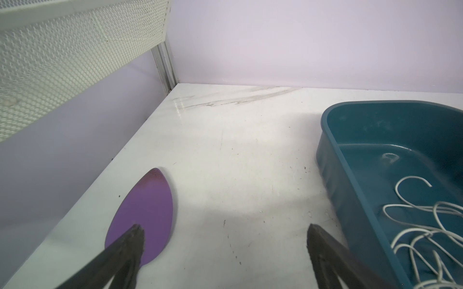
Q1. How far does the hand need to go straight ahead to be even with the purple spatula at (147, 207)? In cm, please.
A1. 8.0 cm

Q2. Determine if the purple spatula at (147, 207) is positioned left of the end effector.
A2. yes

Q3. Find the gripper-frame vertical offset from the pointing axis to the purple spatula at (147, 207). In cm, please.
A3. 6.3 cm down

